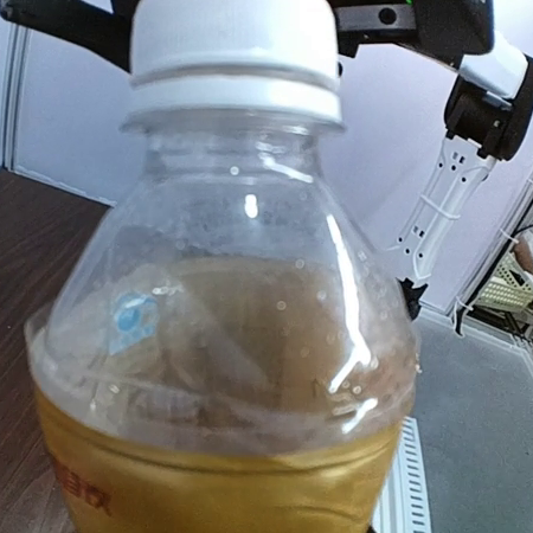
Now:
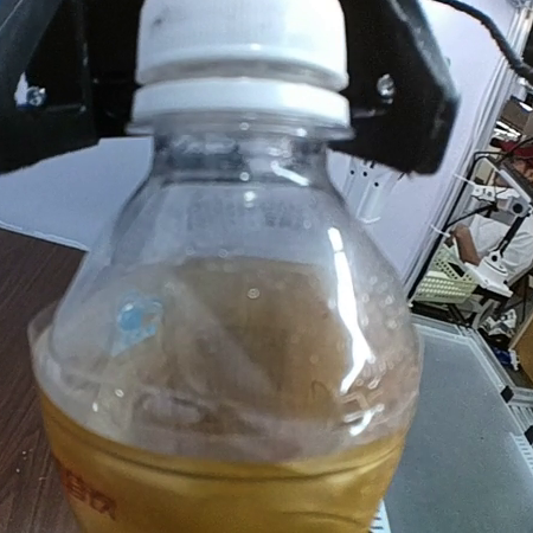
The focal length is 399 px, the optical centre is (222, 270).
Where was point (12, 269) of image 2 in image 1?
[75, 232]
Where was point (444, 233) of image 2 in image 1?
[513, 239]
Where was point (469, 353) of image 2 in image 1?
[522, 365]
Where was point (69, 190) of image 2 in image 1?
[138, 158]
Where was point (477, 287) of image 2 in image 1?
out of view
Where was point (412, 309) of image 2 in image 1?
[471, 313]
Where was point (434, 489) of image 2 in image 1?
[476, 500]
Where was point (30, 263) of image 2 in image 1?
[93, 228]
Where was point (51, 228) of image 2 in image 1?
[117, 194]
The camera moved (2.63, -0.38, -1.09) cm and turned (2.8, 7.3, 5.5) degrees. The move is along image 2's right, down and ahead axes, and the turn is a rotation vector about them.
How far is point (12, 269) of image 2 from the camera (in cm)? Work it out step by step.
In image 1: (75, 232)
Lens distortion: too large to triangulate
Depth by eye ≈ 60.0 cm
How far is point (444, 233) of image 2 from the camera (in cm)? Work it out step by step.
In image 1: (513, 239)
Lens distortion: too large to triangulate
Depth by eye ≈ 70.4 cm
